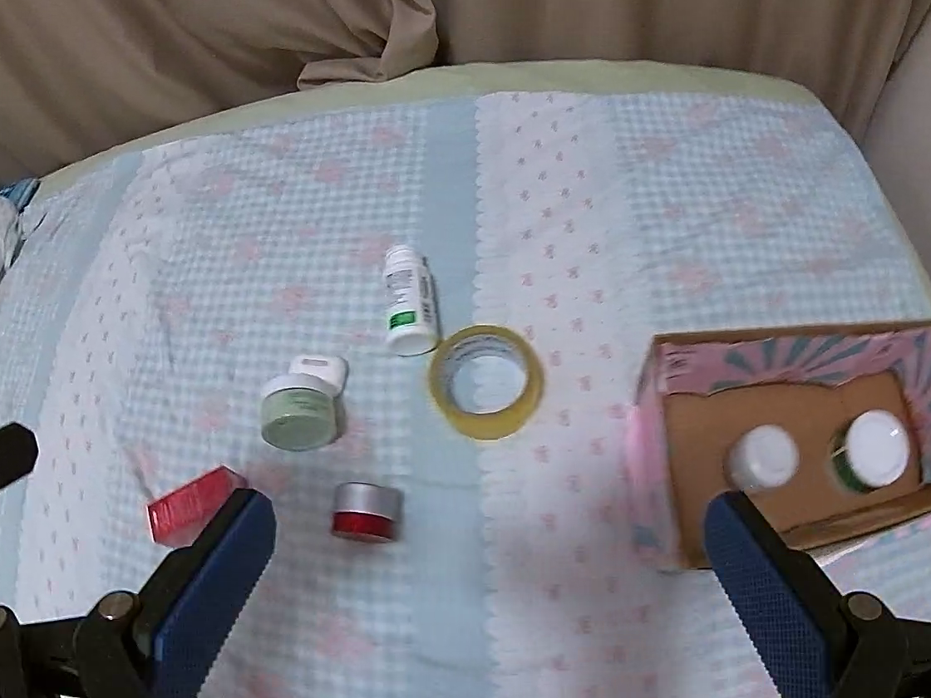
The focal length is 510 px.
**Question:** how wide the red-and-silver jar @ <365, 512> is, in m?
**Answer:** roughly 0.054 metres

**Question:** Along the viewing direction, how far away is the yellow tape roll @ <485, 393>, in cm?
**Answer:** The depth is 45.0 centimetres.

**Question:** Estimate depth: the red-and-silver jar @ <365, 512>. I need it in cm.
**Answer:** 36.7 centimetres, roughly.

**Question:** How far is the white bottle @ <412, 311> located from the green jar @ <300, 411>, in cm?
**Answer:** Close to 13.1 centimetres.

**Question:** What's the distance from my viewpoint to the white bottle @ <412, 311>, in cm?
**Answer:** About 44.7 centimetres from the camera.

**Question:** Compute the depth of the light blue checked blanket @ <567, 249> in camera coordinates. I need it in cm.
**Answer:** About 51.0 centimetres from the camera.

